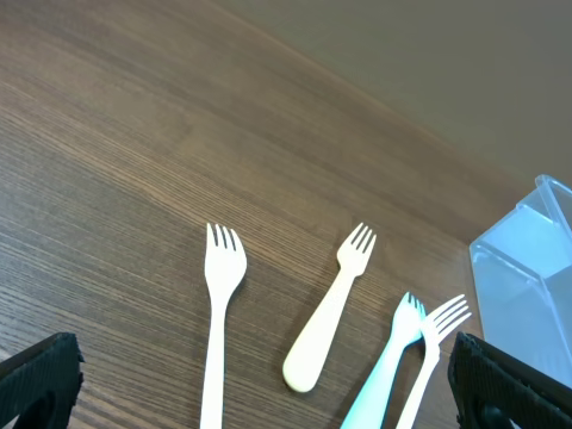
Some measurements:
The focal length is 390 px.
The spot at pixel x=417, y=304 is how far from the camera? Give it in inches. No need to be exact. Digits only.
13
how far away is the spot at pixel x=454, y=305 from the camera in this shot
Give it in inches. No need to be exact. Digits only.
13
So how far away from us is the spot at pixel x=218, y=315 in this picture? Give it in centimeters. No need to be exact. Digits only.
22
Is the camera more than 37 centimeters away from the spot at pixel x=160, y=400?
Nope
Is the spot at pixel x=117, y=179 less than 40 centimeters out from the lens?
Yep
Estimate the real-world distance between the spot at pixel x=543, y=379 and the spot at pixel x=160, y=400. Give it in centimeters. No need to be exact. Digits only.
17
